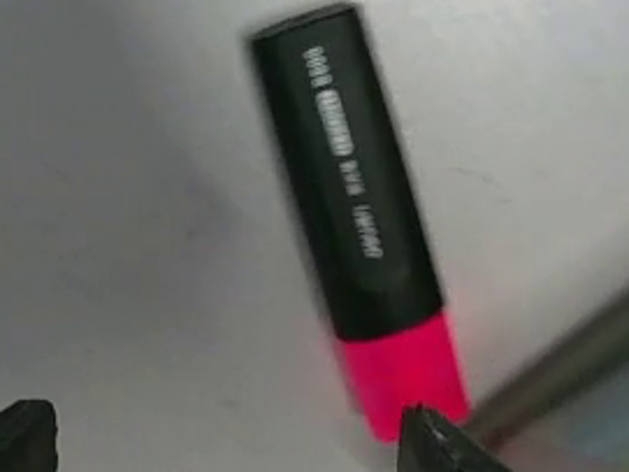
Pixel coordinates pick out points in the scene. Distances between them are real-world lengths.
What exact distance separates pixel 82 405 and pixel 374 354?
0.251 ft

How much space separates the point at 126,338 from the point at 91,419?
2.6cm

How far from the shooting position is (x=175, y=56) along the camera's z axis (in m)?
0.20

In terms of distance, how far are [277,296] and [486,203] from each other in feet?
0.18

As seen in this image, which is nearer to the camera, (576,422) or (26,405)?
(26,405)

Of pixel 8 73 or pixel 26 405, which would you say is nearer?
pixel 26 405

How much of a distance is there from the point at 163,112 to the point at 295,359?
72 millimetres

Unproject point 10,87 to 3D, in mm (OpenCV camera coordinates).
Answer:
(-65, -32, 195)

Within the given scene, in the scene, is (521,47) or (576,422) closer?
(521,47)

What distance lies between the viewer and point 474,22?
0.20 meters

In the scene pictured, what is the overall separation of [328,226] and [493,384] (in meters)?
0.07

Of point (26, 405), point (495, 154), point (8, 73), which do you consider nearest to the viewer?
point (26, 405)

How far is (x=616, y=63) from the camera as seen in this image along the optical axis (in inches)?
8.37

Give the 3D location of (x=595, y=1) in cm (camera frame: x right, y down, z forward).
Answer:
(6.0, -5.0, 20.6)

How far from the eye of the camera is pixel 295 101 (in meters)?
0.19

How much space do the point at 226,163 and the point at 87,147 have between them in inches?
1.23

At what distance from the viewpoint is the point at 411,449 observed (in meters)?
0.13

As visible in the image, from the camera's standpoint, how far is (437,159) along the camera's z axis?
0.709 feet

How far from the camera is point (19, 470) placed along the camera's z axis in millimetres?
125

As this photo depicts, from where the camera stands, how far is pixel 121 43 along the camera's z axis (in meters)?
0.20

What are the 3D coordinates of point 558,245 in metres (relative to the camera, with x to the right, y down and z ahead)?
(0.060, 0.003, 0.230)

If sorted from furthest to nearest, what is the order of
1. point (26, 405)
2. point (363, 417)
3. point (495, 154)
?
point (363, 417)
point (495, 154)
point (26, 405)

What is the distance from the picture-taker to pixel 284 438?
0.793ft
